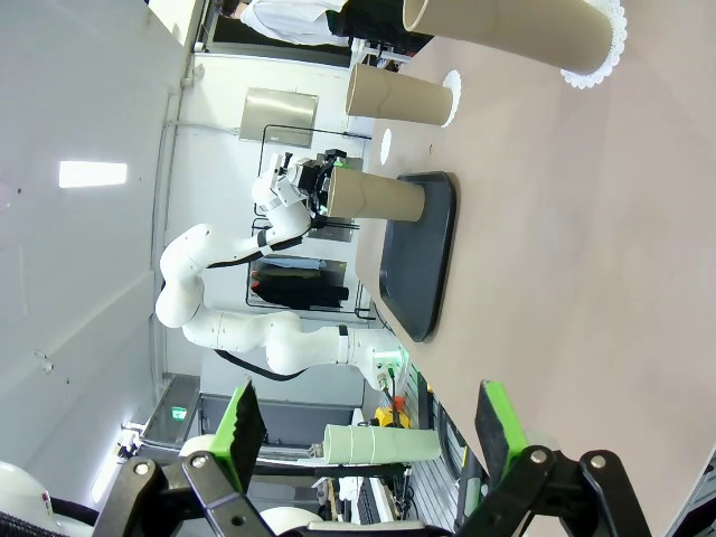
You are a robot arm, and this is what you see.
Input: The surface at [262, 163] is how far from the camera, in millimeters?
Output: About 4375 millimeters.
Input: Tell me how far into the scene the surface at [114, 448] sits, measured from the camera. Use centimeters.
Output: Roughly 306.2 centimeters from the viewpoint.
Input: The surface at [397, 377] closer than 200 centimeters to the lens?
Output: yes
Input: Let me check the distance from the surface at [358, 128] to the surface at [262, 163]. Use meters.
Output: Straight line: 1.175 meters.
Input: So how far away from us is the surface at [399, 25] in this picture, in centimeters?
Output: Around 216.7 centimeters.
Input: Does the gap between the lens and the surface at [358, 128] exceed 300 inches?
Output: no
